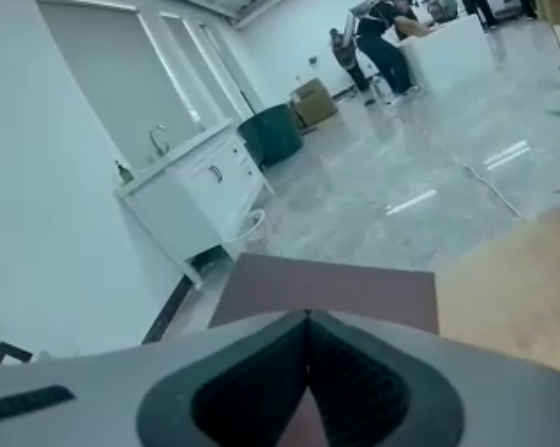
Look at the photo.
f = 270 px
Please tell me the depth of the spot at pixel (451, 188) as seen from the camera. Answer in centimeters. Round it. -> 109
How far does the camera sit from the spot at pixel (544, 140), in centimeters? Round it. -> 87
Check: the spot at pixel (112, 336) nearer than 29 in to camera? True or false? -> False
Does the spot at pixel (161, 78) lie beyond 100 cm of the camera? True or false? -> True
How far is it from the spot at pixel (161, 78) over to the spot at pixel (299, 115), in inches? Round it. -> 92
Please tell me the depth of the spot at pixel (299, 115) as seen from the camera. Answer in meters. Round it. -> 4.16
